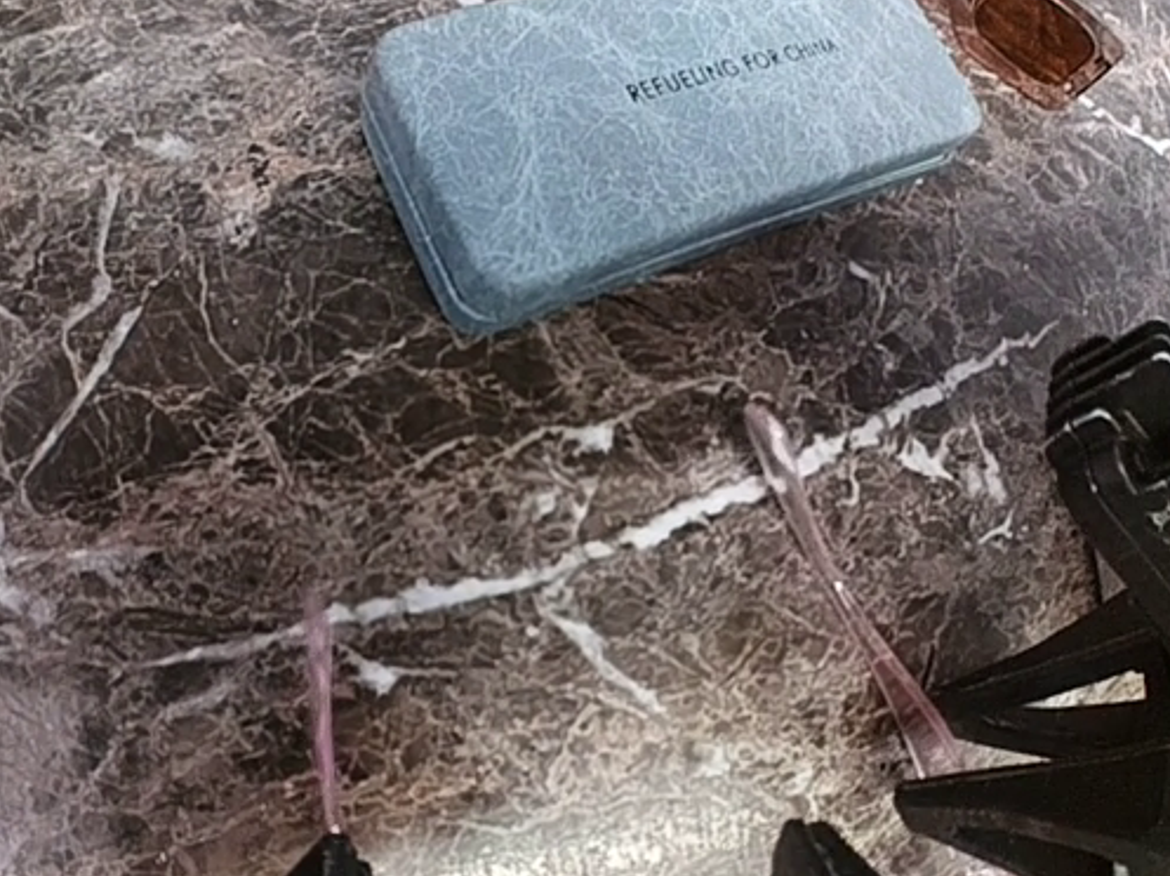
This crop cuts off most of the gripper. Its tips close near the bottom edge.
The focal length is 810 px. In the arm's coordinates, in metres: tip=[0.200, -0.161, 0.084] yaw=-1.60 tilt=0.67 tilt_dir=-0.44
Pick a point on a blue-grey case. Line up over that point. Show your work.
Blue-grey case: pixel (582, 137)
Spot straight below the gripper: (468, 759)
Error right in the picture ≈ 0.015 m
Error up in the picture ≈ 0.126 m
Picture right, in the arm's axes = (cos(yaw), sin(yaw)) = (cos(-1.60), sin(-1.60)) = (-0.029, -1.000)
Picture up, in the arm's axes = (-sin(yaw), cos(yaw)) = (1.000, -0.029)
Move = error right × picture right + error up × picture up = 0.015 × (-0.029, -1.000) + 0.126 × (1.000, -0.029) = (0.126, -0.019) m
New position = tip + move = (0.200, -0.161) + (0.126, -0.019) = (0.326, -0.180) m
Distance to move = √(0.126² + (-0.019)²) = 0.127 m
Lined up already (within 0.02 m)? 0.127 ≥ 0.02, so no
